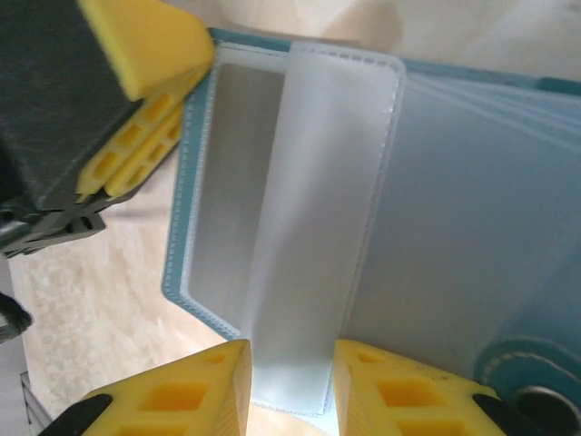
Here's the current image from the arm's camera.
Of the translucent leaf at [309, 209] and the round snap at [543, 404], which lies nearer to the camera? The round snap is closest.
